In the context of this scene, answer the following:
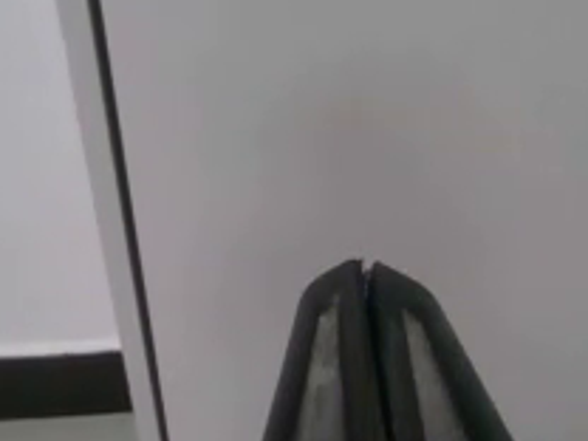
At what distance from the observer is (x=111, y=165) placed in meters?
0.30

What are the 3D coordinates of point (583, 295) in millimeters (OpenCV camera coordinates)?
(113, 29, 364)

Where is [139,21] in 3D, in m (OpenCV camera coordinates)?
(-0.044, -0.056, 0.273)

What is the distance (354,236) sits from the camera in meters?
0.33

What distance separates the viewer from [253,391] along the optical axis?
0.37 meters

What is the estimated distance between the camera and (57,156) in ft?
2.02

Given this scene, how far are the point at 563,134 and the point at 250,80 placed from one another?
0.11m

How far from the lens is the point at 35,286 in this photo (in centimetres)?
67.8

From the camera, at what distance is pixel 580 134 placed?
0.32 meters

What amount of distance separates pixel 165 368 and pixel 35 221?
0.32 metres

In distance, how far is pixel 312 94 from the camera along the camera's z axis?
0.30 m

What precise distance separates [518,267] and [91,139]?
164 millimetres

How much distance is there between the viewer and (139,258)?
0.33 metres

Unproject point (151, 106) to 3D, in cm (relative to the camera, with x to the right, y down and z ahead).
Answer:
(-4.3, -3.4, 28.9)

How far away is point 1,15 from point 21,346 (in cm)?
26.3

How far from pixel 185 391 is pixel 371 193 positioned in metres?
0.11

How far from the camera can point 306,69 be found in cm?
29.0

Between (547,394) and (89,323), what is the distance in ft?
1.32
